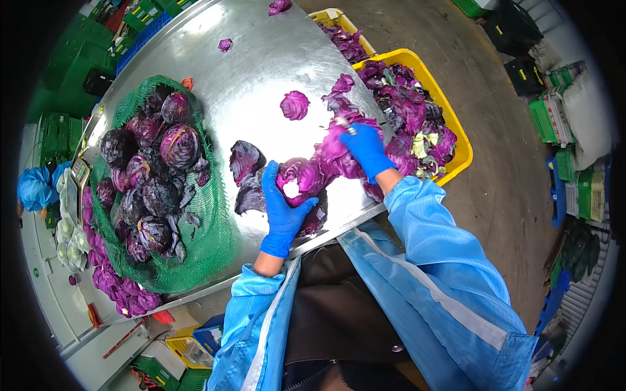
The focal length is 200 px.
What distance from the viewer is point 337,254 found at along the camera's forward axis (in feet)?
1.254

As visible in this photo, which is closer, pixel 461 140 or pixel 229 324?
pixel 229 324

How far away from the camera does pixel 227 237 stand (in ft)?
1.542

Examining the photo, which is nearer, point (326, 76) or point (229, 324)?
point (229, 324)

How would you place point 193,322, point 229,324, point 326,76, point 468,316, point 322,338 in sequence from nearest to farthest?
point 468,316
point 322,338
point 229,324
point 326,76
point 193,322

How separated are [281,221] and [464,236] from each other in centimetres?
32.8

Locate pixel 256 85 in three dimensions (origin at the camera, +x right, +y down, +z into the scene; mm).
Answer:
(-181, -310, 490)

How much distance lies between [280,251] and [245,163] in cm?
25.6

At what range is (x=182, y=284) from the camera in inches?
17.56

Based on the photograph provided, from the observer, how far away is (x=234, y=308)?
1.001ft

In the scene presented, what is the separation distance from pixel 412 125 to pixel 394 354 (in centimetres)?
71.8

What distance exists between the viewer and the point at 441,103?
0.697 metres

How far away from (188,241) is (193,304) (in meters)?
1.442

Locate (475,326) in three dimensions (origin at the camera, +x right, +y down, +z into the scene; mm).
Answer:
(140, 120, 109)

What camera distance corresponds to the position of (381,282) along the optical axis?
22.4cm

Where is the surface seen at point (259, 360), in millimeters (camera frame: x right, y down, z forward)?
(-73, 199, 170)

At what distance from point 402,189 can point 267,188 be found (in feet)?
0.830

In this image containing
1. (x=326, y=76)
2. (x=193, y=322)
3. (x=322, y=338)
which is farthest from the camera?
(x=193, y=322)

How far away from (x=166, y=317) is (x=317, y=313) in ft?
7.500

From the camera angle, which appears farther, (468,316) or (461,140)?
(461,140)

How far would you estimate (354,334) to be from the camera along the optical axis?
0.169 meters

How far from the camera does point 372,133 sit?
39.6cm

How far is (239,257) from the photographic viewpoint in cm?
52.8
